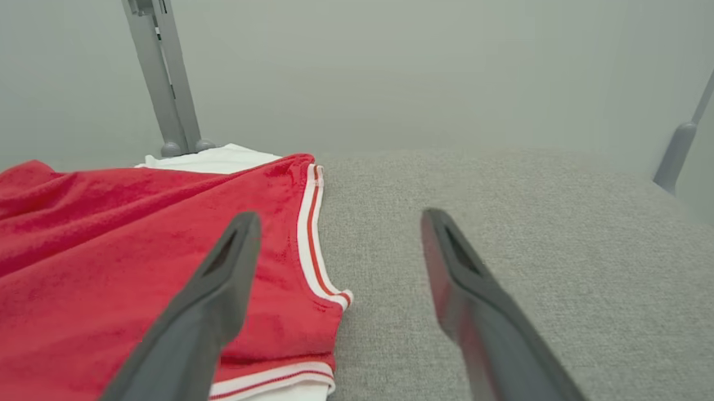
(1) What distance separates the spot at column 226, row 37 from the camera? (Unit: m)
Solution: Looks like 0.659 m.
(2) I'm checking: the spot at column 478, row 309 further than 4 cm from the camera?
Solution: Yes
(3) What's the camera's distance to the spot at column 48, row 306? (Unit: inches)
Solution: Maybe 9.0 in.
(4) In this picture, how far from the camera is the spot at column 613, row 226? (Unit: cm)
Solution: Estimated at 33.0 cm.
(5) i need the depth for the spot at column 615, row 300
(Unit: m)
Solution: Approximately 0.262 m.
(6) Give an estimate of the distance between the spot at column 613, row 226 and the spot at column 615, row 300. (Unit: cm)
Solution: Looks like 9.0 cm.
